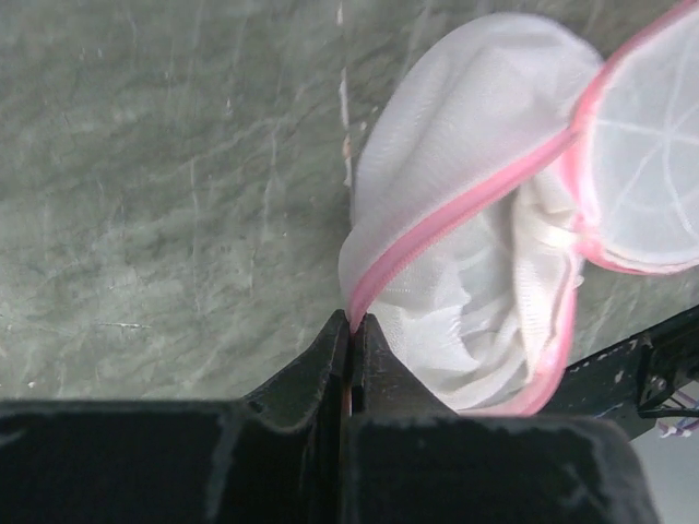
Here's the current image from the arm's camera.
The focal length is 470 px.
[INFO] estimated 3D distance, the spot at pixel (11, 191) to the spot at pixel (135, 93): 5.2 cm.
[INFO] depth offset the spot at pixel (331, 266) relative to the spot at pixel (11, 191): 6.5 cm.
[INFO] the spot at pixel (222, 278) / the spot at pixel (185, 350) distance: 3.6 cm.
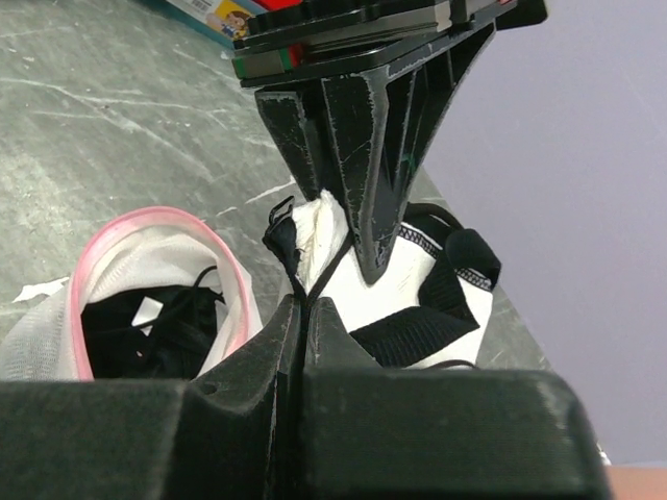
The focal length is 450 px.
[INFO] estimated 3D distance, the spot at pixel (156, 28) to the spot at pixel (44, 200): 25.8 cm.
[INFO] depth offset the spot at pixel (660, 65) relative to the spot at pixel (44, 200): 19.5 cm.
[INFO] the spot at pixel (175, 130) / the spot at pixel (591, 250) distance: 58.7 cm.
